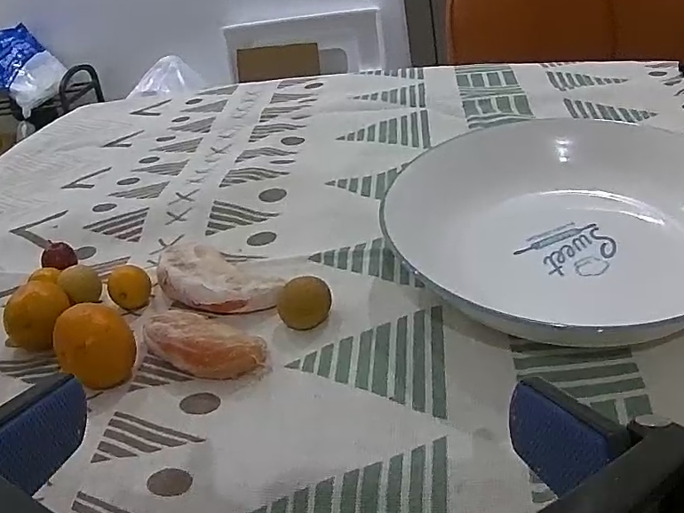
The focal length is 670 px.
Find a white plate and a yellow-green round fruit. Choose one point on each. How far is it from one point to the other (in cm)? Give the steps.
White plate: at (584, 233), depth ≈ 34.7 cm
Yellow-green round fruit: at (302, 306), depth ≈ 32.4 cm
Gap across the image ≈ 16.2 cm
Depth gap = 34.7 - 32.4 = 2.3 cm
Straight-line distance = √(gap across the image² + depth gap²) = √(16.2² + 2.3²) = 16.4 cm
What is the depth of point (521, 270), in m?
0.329
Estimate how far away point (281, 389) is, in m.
0.291
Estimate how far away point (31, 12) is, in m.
2.031
